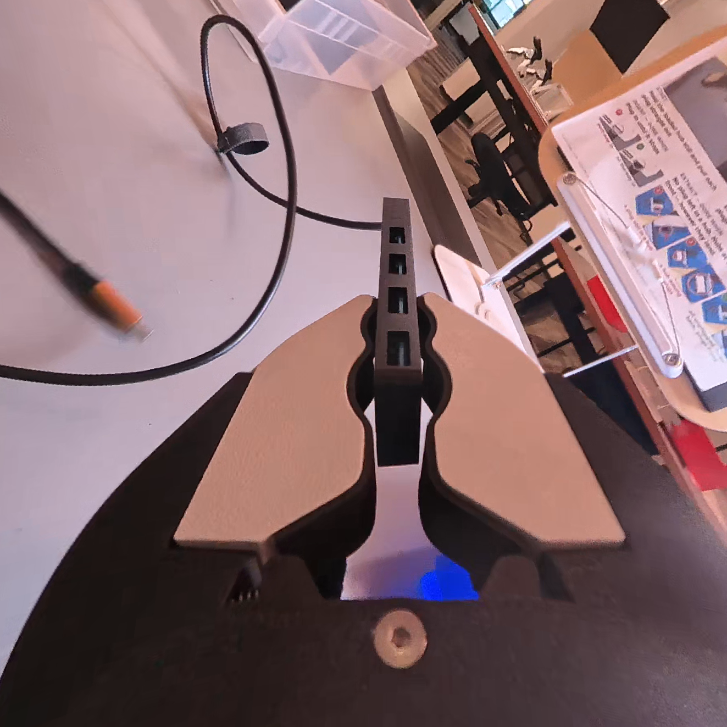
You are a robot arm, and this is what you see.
Prompt: What's the depth of pixel x=594, y=128 in this frame in mm?
Response: Measured from the camera, pixel x=594, y=128 is 397 millimeters away.

Prompt: depth of pixel x=575, y=29
Measure in mm.
Response: The z-distance from the camera to pixel x=575, y=29 is 4357 millimeters.

Prompt: which one is more distant pixel x=46, y=546 or pixel x=239, y=344
Response: Between pixel x=46, y=546 and pixel x=239, y=344, the one lying at greater depth is pixel x=239, y=344.

